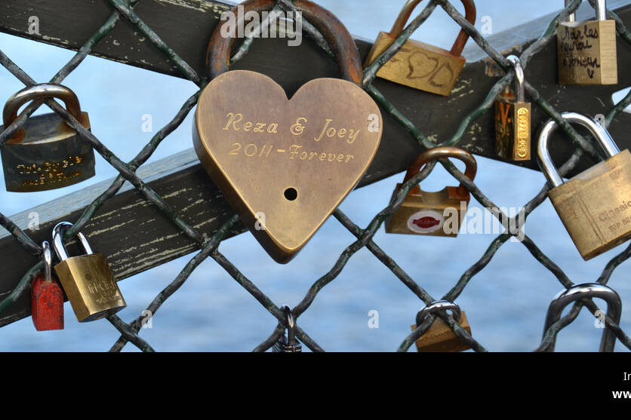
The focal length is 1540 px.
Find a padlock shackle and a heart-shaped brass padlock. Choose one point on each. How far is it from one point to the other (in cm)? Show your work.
Padlock shackle: pixel (310, 14), depth: about 66.1 cm
Heart-shaped brass padlock: pixel (286, 136), depth: about 64.3 cm
Offset in the image plane: about 5.2 cm
Depth offset = 66.1 - 64.3 = 1.8 cm
Total distance = sqrt(offset in the image plane^2 + depth offset^2) = sqrt(5.2^2 + 1.8^2) = 5.5 cm
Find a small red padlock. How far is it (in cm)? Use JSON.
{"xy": [47, 296], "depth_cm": 64.5}
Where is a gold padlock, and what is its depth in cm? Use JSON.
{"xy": [600, 194], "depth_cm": 67.2}
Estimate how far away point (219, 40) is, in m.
0.65
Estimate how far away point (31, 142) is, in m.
0.63
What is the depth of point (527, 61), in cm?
69.3
